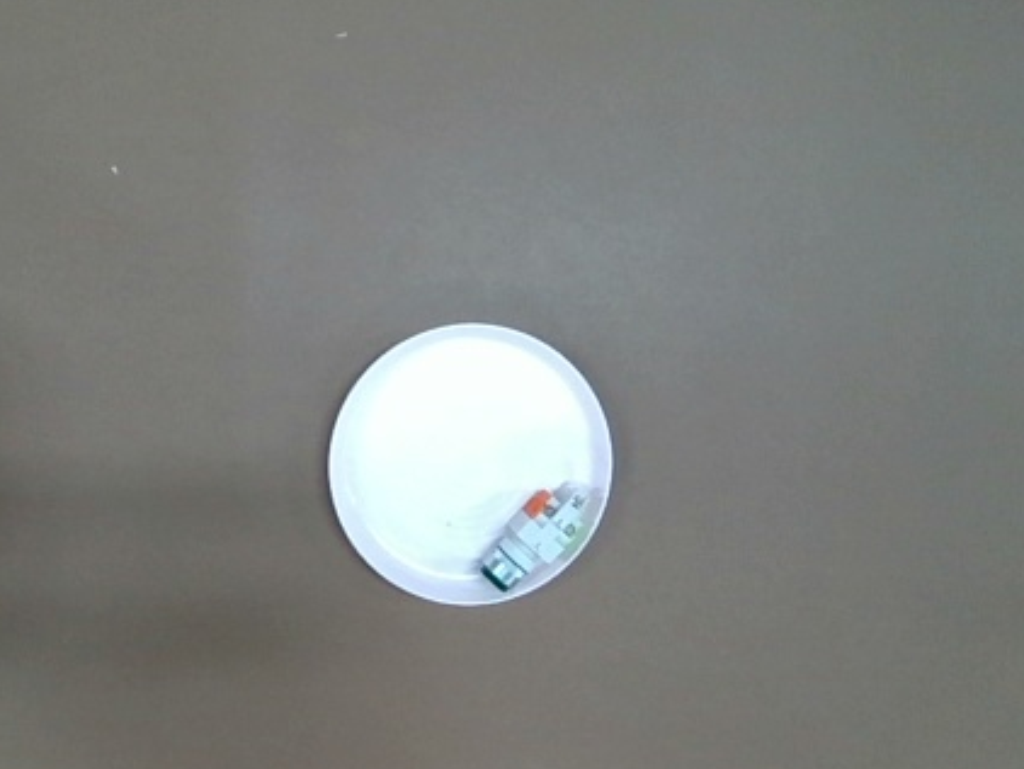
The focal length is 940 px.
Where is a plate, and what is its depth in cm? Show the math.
Pixel: (471, 420)
Edge pixels: (370, 564), (571, 363)
Span in the image = √((571 - 370)² + (564 - 363)²) = 284 px
Real span ≈ 18.5 cm
Depth = focal length · real span / span in the image = 940 · 18.5 / 284 = 61.2 cm
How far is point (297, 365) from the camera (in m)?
0.619
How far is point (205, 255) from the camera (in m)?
0.609
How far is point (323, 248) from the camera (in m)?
0.609
